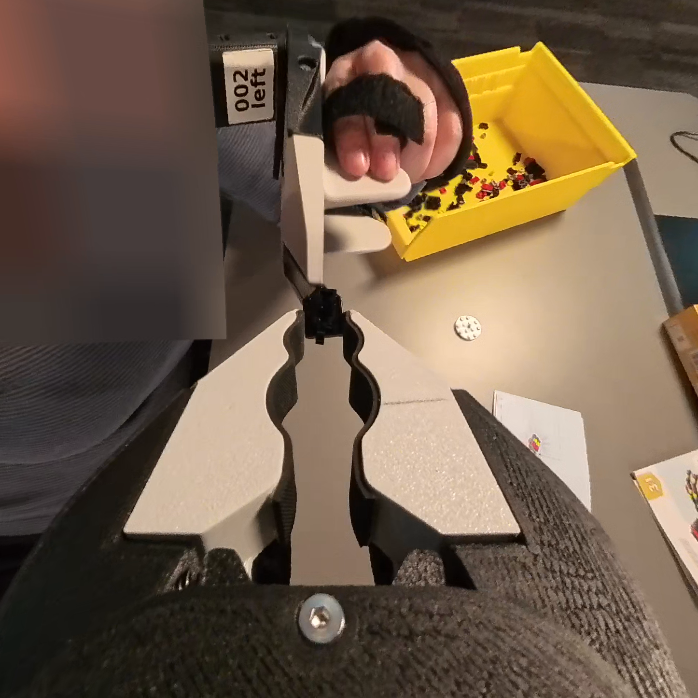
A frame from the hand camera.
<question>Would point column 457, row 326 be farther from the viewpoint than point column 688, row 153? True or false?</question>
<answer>false</answer>
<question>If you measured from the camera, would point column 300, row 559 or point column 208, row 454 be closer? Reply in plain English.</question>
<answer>Point column 208, row 454, it seems.</answer>
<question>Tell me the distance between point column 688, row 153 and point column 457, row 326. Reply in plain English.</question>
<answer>521 millimeters</answer>
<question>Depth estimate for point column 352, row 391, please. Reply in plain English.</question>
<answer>112 millimeters or so.</answer>
